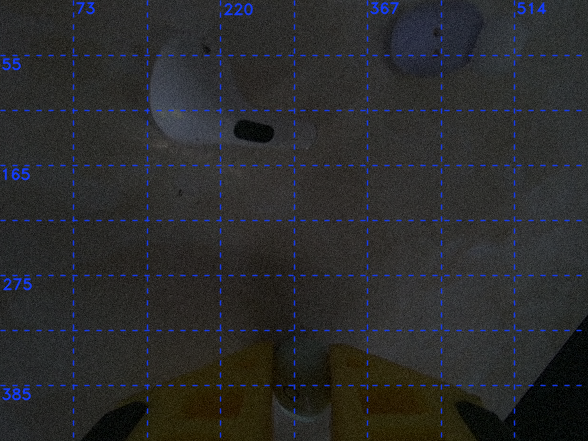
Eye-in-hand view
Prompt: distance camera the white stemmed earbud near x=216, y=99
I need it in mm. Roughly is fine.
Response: 55mm.

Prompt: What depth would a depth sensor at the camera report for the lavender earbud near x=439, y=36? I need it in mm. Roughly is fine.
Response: 75mm.

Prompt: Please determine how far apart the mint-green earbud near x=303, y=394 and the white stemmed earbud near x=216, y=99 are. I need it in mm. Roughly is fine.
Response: 67mm.

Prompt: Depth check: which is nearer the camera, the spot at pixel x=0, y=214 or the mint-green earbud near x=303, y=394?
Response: The spot at pixel x=0, y=214.

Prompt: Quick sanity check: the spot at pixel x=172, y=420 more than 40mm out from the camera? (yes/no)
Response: Yes.

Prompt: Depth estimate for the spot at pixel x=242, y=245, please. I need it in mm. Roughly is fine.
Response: 81mm.

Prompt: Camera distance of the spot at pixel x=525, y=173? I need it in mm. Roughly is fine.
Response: 136mm.

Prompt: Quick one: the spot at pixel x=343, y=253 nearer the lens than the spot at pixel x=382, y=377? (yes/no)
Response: No.

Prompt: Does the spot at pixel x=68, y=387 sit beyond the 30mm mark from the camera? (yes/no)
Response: Yes.

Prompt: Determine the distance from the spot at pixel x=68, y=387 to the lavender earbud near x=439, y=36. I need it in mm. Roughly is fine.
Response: 100mm.

